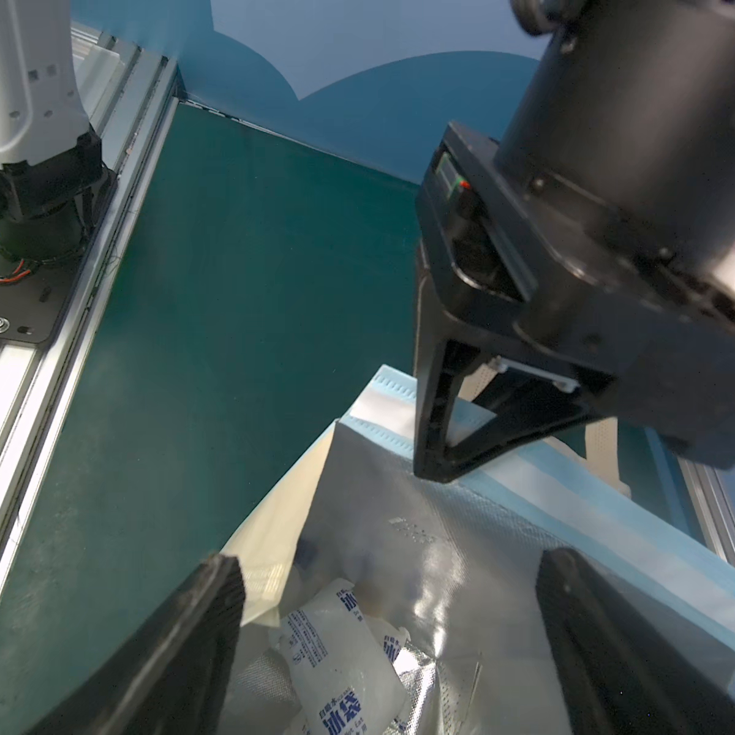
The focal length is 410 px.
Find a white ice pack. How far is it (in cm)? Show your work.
Pixel: (352, 695)
Edges: (295, 688), (380, 645)
Span in pixels = √((380 − 295)² + (688 − 645)²) = 95 px
True span ≈ 6.4 cm
Depth = focal length × true span / span in pixels = 410 × 6.4 / 95 = 27.6 cm
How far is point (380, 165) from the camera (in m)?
0.685
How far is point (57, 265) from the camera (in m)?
0.387
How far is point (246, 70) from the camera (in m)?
0.583
